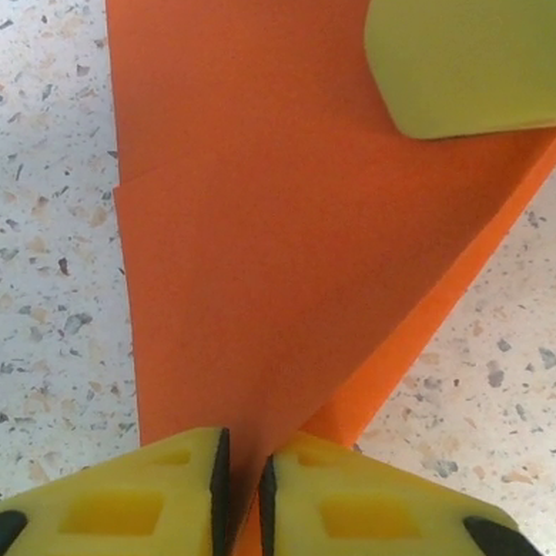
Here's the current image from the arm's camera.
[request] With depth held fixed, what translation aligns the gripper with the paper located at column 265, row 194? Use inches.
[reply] Needs 0.1 in to the right and 1.4 in up to point at the paper located at column 265, row 194.
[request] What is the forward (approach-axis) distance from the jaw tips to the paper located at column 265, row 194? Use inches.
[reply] 1.2 in forward.
